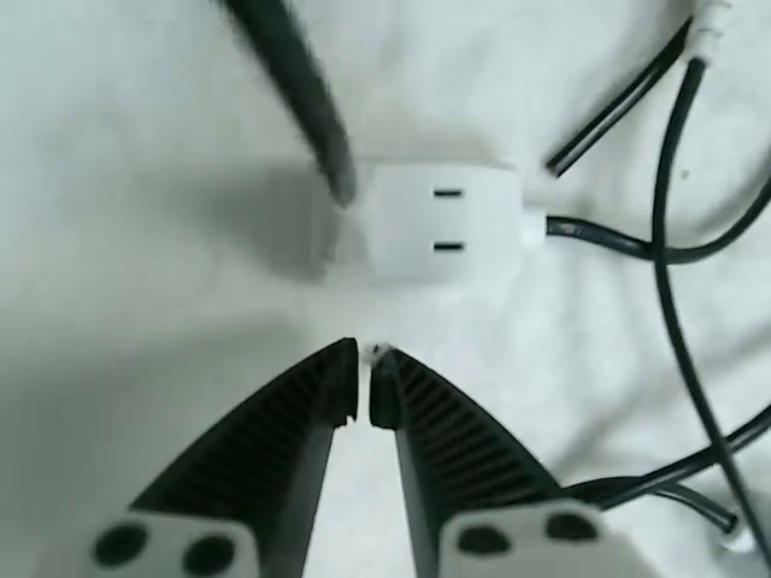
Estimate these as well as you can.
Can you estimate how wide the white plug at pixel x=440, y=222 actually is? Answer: 1.2 inches
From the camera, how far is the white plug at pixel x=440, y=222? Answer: 5.4 inches
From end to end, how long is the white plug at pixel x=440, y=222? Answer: 1.9 inches
